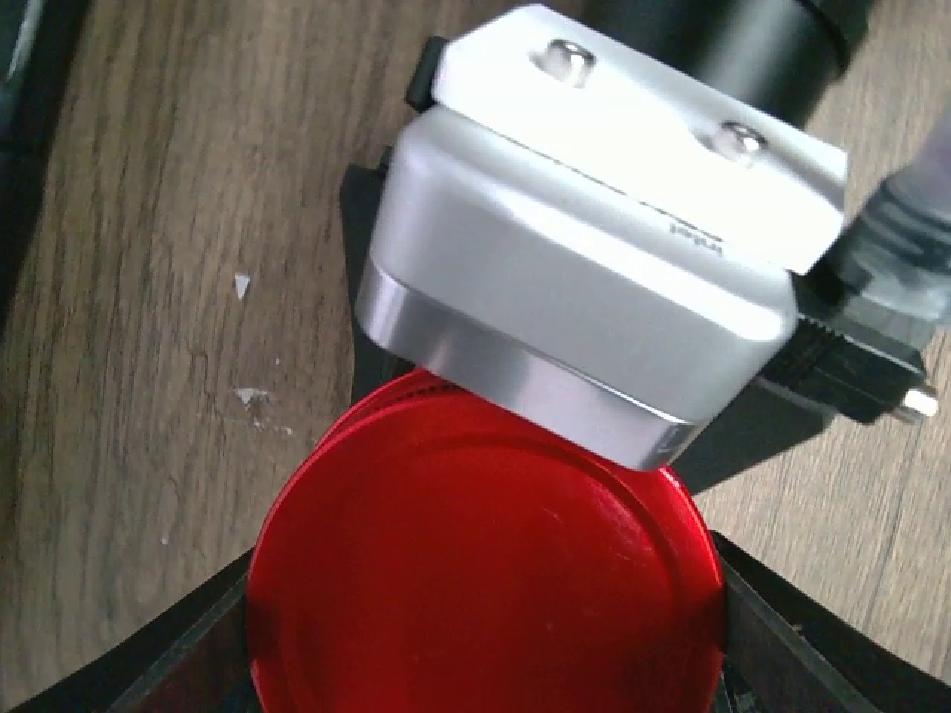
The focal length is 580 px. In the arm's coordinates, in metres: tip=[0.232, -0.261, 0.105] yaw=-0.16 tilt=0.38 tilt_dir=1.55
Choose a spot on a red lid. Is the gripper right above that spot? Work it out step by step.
Red lid: pixel (453, 560)
Where the gripper would land: (485, 573)
Gap right in the picture ≈ -0.003 m
Gap up in the picture ≈ 0.011 m
Picture right, in the arm's axes = (cos(yaw), sin(yaw)) = (cos(-0.16), sin(-0.16)) = (0.987, -0.159)
Picture up, in the arm's axes = (-sin(yaw), cos(yaw)) = (0.159, 0.987)
Move = gap right * picture right + gap up * picture up = -0.003 * (0.987, -0.159) + 0.011 * (0.159, 0.987) = (-0.001, 0.011) m
Goal = tip + move = (0.232, -0.261) + (-0.001, 0.011) = (0.231, -0.250) m
Distance to move = sqrt((-0.001)^2 + 0.011^2) = 0.011 m
Lined up (within 0.02 m)? 0.011 < 0.02, so yes
